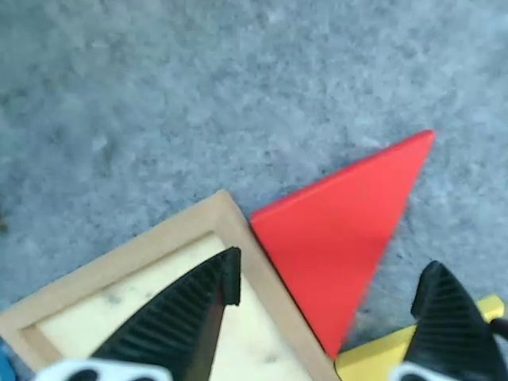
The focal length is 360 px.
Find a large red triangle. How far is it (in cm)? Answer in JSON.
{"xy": [325, 234], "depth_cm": 12.9}
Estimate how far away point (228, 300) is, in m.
0.11
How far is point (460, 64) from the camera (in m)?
0.11
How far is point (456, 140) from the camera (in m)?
0.12
